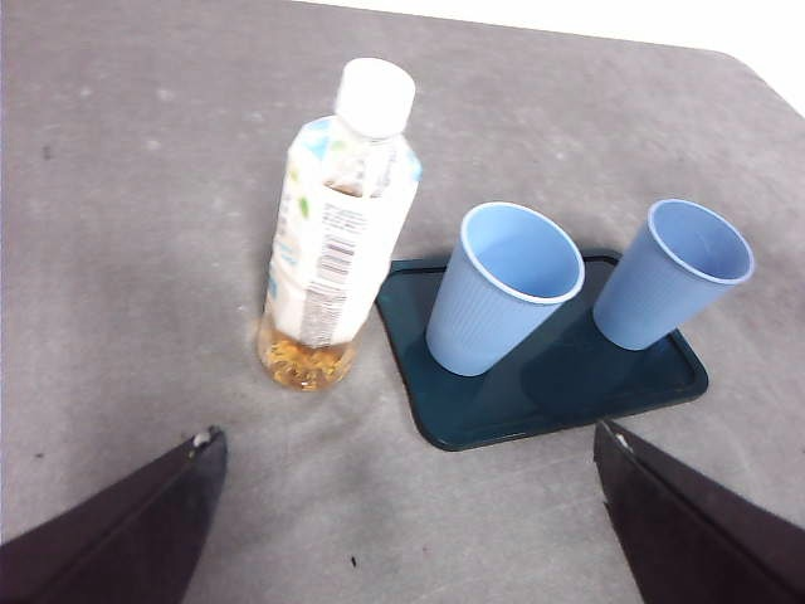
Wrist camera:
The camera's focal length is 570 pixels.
Facing the lens head-on, would the tray near (x=566, y=378) be off to your left or right?
Answer:
left
If you cut the photo in half but wanted to keep the part of the tray near (x=566, y=378), which half would you keep, right or left?
Answer:
right
